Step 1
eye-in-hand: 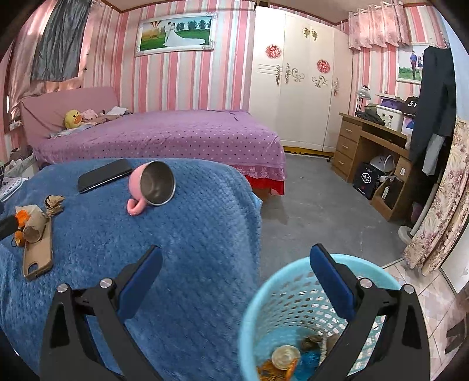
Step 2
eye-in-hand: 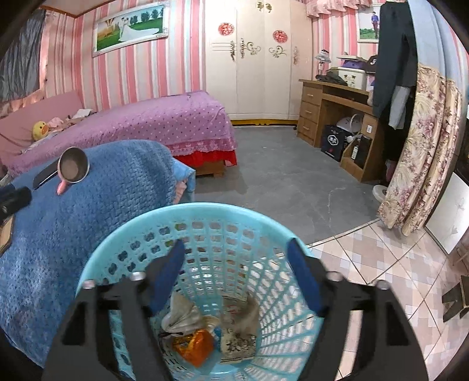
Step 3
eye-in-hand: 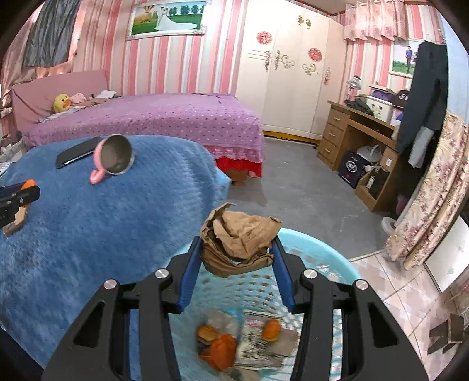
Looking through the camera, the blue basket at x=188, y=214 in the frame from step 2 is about 0.7 feet away.
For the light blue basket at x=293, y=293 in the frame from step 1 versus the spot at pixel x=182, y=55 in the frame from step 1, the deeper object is the spot at pixel x=182, y=55 in the frame from step 1.
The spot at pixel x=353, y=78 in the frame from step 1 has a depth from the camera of 6.3 feet.
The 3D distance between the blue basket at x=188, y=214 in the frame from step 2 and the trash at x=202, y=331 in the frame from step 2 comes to 0.7 feet.
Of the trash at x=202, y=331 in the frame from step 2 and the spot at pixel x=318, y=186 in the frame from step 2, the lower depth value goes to the trash at x=202, y=331 in the frame from step 2.
